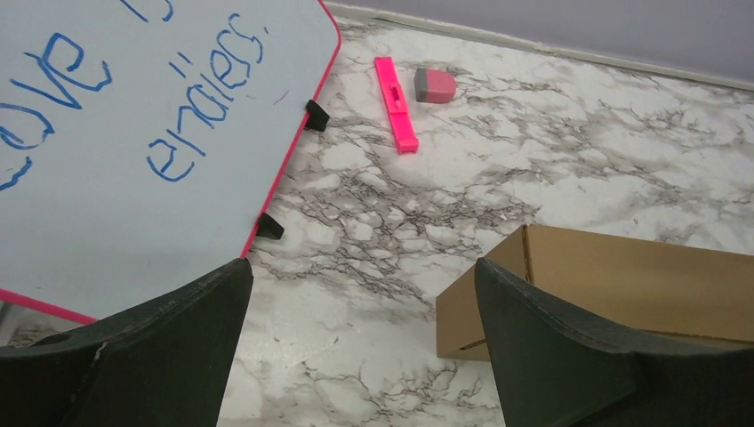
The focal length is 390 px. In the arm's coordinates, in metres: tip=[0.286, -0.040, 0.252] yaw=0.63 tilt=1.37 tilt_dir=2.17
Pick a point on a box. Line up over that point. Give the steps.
Box: pixel (671, 289)
Going straight down, the gripper lands at: (328, 360)
Offset right in the image ≈ 0.198 m
Offset up in the image ≈ 0.017 m
Image right, in the arm's axes = (cos(yaw), sin(yaw)) = (cos(0.63), sin(0.63)) = (0.808, 0.589)
Image up, in the arm's axes = (-sin(yaw), cos(yaw)) = (-0.589, 0.808)
Move = offset right · image right + offset up · image up = 0.198 · (0.808, 0.589) + 0.017 · (-0.589, 0.808) = (0.150, 0.130) m
New position = tip + move = (0.286, -0.040) + (0.150, 0.130) = (0.436, 0.090) m
Distance to move = √(0.150² + 0.130²) = 0.198 m
Lined up already (within 0.02 m)? 0.198 ≥ 0.02, so no
